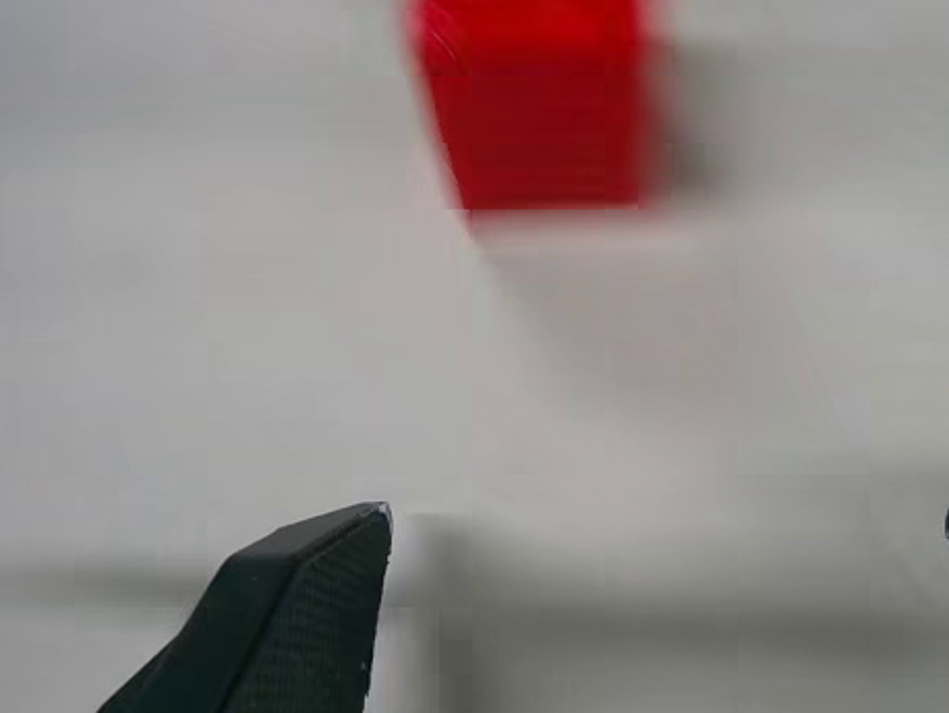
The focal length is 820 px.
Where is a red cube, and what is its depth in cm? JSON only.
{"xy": [529, 32], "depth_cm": 9.9}
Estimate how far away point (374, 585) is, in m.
0.091
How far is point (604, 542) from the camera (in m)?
0.114
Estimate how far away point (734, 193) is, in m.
0.133
